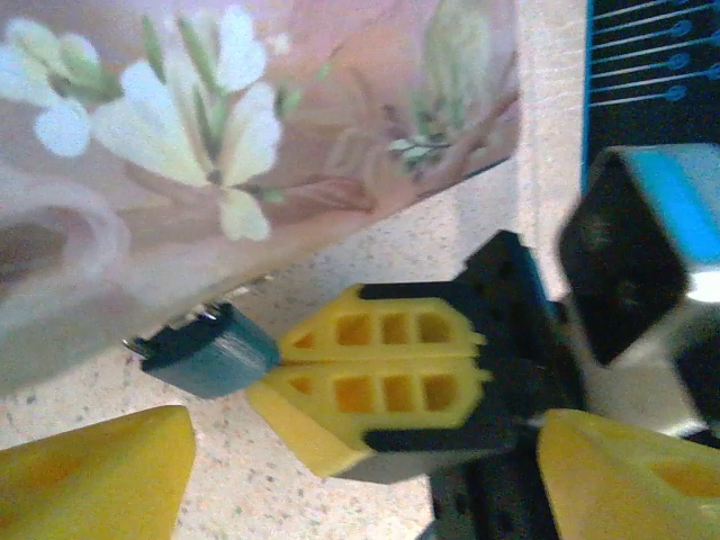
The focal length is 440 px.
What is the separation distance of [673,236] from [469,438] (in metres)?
0.067

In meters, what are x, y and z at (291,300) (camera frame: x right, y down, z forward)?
(-0.029, 0.013, 0.186)

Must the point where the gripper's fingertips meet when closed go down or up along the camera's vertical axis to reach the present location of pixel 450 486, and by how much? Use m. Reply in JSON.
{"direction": "down", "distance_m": 0.042}

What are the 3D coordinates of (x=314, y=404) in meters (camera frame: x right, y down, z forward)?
(-0.012, 0.035, 0.115)

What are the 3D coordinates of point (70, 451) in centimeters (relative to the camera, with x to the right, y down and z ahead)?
(-4.7, 2.9, 7.0)

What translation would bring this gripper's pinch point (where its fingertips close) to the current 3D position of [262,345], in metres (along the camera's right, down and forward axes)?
(-0.026, -0.015, 0.017)

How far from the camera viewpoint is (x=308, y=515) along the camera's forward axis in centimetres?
20.5

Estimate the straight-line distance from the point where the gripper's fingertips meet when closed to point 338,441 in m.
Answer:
0.022

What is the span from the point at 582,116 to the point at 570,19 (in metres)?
0.114

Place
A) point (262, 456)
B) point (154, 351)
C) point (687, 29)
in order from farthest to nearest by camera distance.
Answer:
point (687, 29) > point (262, 456) > point (154, 351)

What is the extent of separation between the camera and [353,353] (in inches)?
4.84

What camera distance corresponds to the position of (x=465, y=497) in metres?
0.145

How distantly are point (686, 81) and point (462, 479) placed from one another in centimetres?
60.1

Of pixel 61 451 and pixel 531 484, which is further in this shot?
pixel 531 484

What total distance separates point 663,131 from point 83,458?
2.199 feet

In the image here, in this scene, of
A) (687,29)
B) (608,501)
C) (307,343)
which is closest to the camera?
(608,501)

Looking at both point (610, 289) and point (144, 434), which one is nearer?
point (144, 434)

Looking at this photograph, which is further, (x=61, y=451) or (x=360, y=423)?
(x=360, y=423)

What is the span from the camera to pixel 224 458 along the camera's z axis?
0.166 metres

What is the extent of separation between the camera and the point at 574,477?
0.079 m

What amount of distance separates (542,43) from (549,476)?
430 millimetres

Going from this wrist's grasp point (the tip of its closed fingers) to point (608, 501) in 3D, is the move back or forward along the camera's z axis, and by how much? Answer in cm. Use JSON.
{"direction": "back", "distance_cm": 2.4}

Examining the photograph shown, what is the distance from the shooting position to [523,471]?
0.431 feet

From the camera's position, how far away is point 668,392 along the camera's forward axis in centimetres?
10.4

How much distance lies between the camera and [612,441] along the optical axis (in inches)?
2.90

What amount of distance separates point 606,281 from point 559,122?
42.1 cm

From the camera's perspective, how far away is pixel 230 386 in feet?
0.355
